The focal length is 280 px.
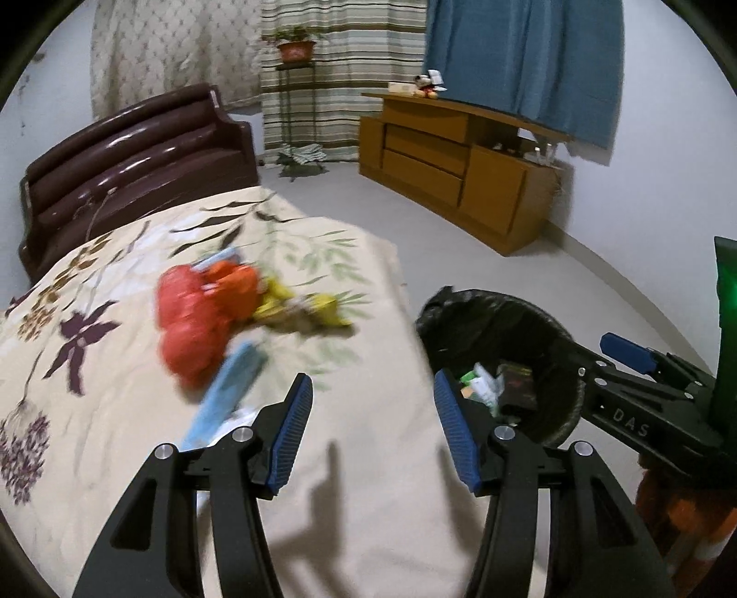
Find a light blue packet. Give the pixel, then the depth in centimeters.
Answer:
(226, 391), 15.0 centimeters

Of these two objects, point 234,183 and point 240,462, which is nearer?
point 240,462

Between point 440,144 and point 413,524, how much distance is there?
1602 mm

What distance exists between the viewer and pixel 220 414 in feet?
0.466

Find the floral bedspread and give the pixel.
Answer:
(115,391)

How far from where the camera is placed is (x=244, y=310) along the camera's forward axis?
0.636 feet

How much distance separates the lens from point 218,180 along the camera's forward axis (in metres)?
1.605

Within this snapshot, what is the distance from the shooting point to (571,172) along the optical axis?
120.5 centimetres

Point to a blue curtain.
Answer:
(525,60)

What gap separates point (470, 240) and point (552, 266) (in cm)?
48.9

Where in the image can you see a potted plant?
(295, 46)

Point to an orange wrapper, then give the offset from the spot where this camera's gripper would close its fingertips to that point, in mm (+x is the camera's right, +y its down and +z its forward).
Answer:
(235, 285), offset (-97, -51, 54)

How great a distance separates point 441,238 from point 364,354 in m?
1.340

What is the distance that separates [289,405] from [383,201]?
5.815 feet

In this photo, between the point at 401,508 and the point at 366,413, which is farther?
the point at 366,413

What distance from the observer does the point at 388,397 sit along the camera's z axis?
0.165 meters

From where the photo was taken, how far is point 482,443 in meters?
0.073

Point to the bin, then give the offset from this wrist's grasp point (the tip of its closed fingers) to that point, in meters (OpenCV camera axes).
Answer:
(553, 331), offset (0.257, -0.003, 0.213)

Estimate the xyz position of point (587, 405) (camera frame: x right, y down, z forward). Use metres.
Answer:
(0.099, 0.044, 0.097)

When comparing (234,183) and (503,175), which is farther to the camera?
(234,183)

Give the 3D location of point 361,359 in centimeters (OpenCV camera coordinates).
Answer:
(-0.7, 3.3, 18.1)

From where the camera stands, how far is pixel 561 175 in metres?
1.218

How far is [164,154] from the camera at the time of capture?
1.456 metres
